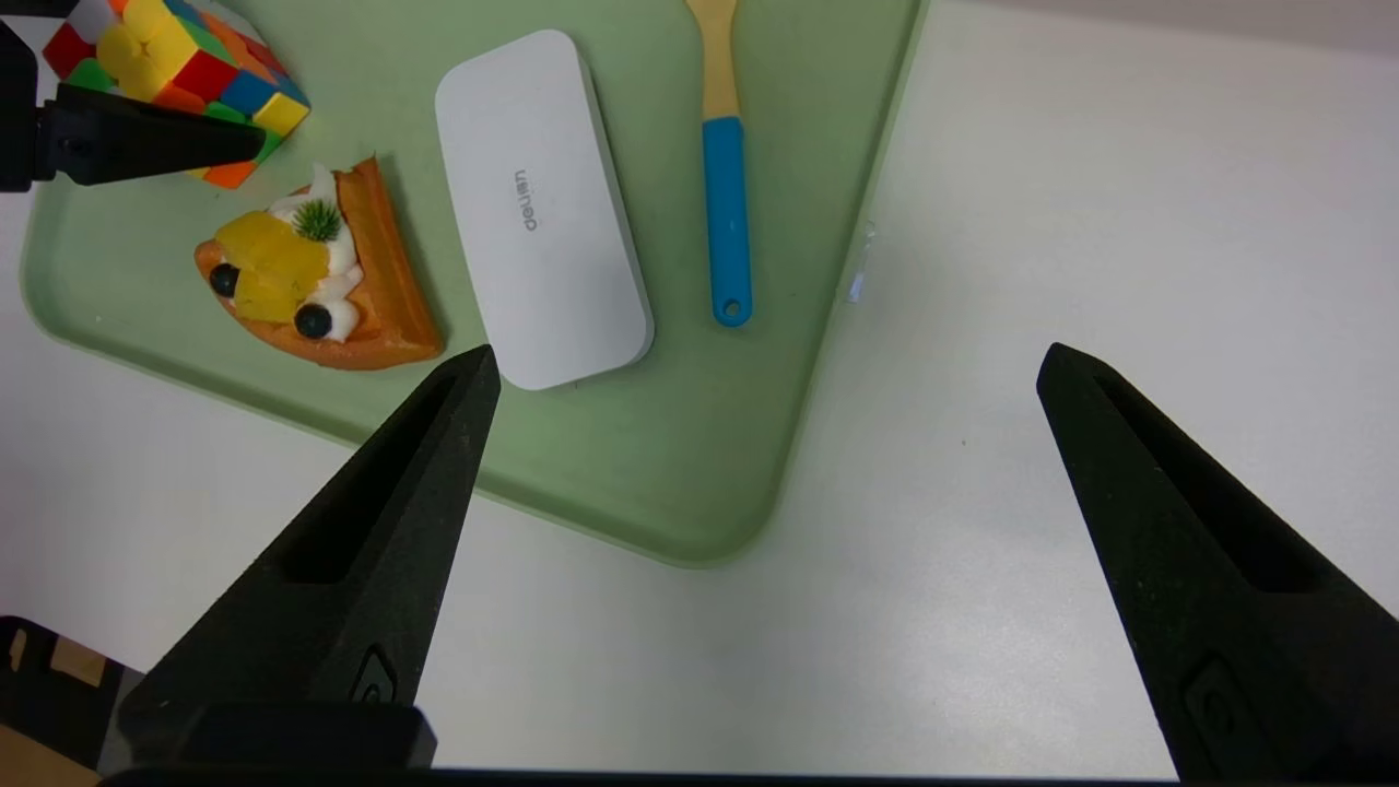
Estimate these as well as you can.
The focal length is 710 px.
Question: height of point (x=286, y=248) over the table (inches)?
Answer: 2.1 inches

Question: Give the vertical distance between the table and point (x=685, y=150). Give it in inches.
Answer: 0.0 inches

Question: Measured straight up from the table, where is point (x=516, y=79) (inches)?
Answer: 1.2 inches

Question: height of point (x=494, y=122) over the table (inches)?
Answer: 1.2 inches

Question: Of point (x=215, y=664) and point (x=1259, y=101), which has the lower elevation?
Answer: point (x=1259, y=101)

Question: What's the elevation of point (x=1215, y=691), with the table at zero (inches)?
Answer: 7.5 inches

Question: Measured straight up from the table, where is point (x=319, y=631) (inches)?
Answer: 8.4 inches

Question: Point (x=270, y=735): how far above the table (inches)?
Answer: 8.8 inches

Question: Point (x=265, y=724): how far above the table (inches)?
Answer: 8.8 inches

